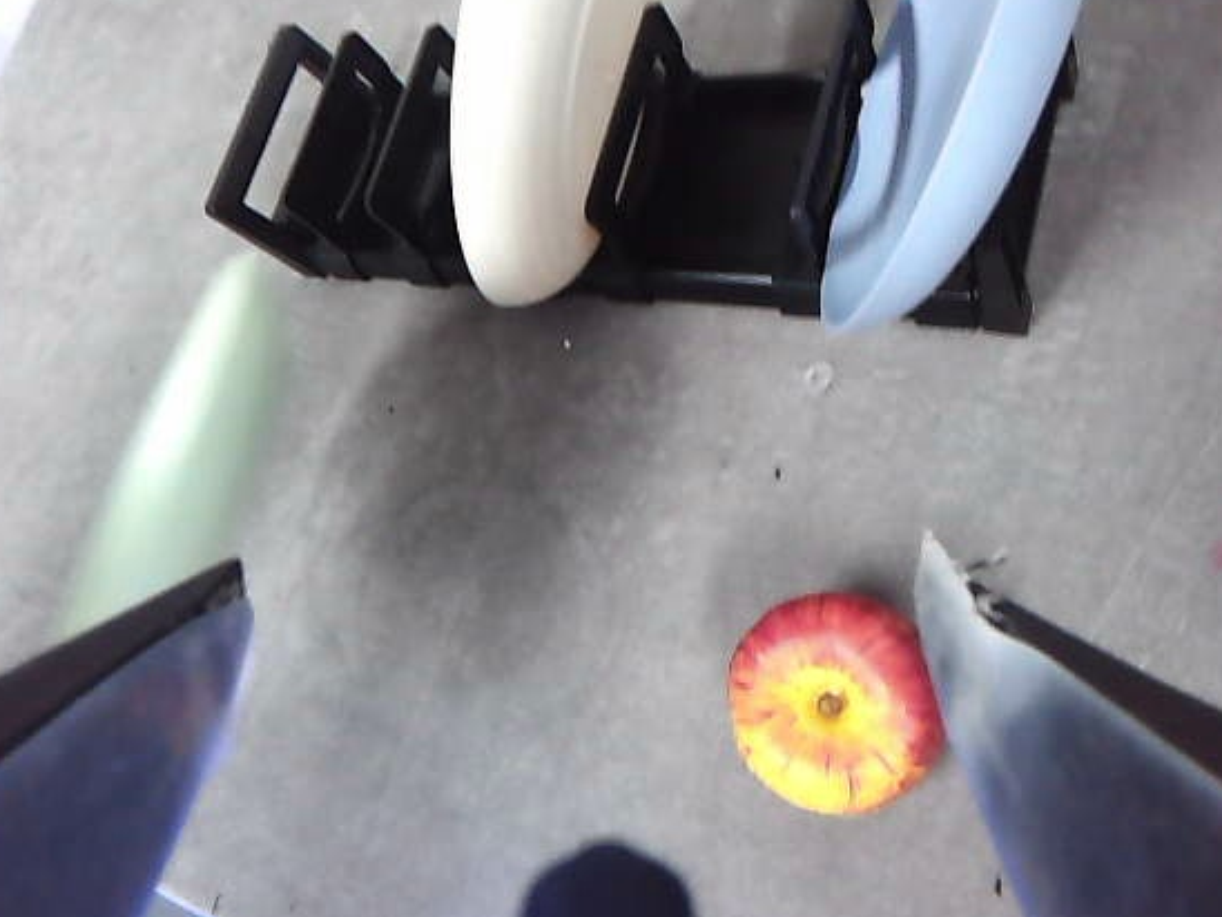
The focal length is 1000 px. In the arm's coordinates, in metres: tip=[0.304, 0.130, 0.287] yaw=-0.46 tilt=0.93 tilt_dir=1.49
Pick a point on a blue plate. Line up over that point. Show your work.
Blue plate: at (966, 85)
Where the gripper would land: (897, 775)
Error right in the picture ≈ 0.058 m
Error up in the picture ≈ 0.149 m
Picture right, in the arm's axes = (cos(yaw), sin(yaw)) = (cos(-0.46), sin(-0.46)) = (0.896, -0.444)
Picture up, in the arm's axes = (-sin(yaw), cos(yaw)) = (0.444, 0.896)
Move = error right × picture right + error up × picture up = 0.058 × (0.896, -0.444) + 0.149 × (0.444, 0.896) = (0.118, 0.108) m
Goal = tip + move = (0.304, 0.130) + (0.118, 0.108) = (0.422, 0.238) m
Distance to move = √(0.118² + 0.108²) = 0.160 m
Lined up before moving (within 0.02 m)? 0.160 ≥ 0.02, so no
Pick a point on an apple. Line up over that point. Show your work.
Apple: at (826, 701)
Where the gripper would land: (897, 775)
Error right in the picture ≈ -0.019 m
Error up in the picture ≈ 0.022 m
Picture right, in the arm's axes = (cos(yaw), sin(yaw)) = (cos(-0.46), sin(-0.46)) = (0.896, -0.444)
Picture up, in the arm's axes = (-sin(yaw), cos(yaw)) = (0.444, 0.896)
Move = error right × picture right + error up × picture up = -0.019 × (0.896, -0.444) + 0.022 × (0.444, 0.896) = (-0.007, 0.028) m
Goal = tip + move = (0.304, 0.130) + (-0.007, 0.028) = (0.297, 0.158) m
Distance to move = √((-0.007)² + 0.028²) = 0.029 m
Lined up before moving (within 0.02 m)? 0.029 ≥ 0.02, so no
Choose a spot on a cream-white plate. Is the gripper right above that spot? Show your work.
Cream-white plate: at (549, 63)
Where the gripper would land: (897, 775)
Error right in the picture ≈ -0.069 m
Error up in the picture ≈ 0.219 m
Picture right, in the arm's axes = (cos(yaw), sin(yaw)) = (cos(-0.46), sin(-0.46)) = (0.896, -0.444)
Picture up, in the arm's axes = (-sin(yaw), cos(yaw)) = (0.444, 0.896)
Move = error right × picture right + error up × picture up = -0.069 × (0.896, -0.444) + 0.219 × (0.444, 0.896) = (0.035, 0.227) m
Goal = tip + move = (0.304, 0.130) + (0.035, 0.227) = (0.339, 0.357) m
Distance to move = √(0.035² + 0.227²) = 0.230 m
Lined up (within 0.02 m)? 0.230 ≥ 0.02, so no
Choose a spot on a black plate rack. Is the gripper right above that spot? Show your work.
Black plate rack: at (732, 197)
Where the gripper would land: (897, 775)
Error right in the picture ≈ -0.046 m
Error up in the picture ≈ 0.251 m
Picture right, in the arm's axes = (cos(yaw), sin(yaw)) = (cos(-0.46), sin(-0.46)) = (0.896, -0.444)
Picture up, in the arm's axes = (-sin(yaw), cos(yaw)) = (0.444, 0.896)
Move = error right × picture right + error up × picture up = -0.046 × (0.896, -0.444) + 0.251 × (0.444, 0.896) = (0.070, 0.245) m
Goal = tip + move = (0.304, 0.130) + (0.070, 0.245) = (0.374, 0.375) m
Distance to move = √(0.070² + 0.245²) = 0.255 m
Lined up (within 0.02 m)? 0.255 ≥ 0.02, so no
